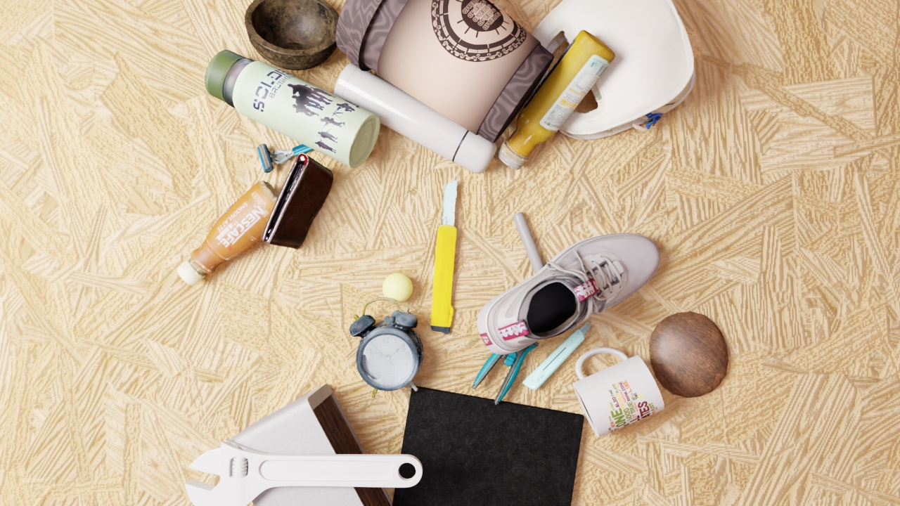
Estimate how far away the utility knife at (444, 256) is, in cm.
86.4
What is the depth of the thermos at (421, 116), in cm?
85.2
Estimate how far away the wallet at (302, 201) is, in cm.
83.3
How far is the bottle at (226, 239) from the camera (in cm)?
85.5
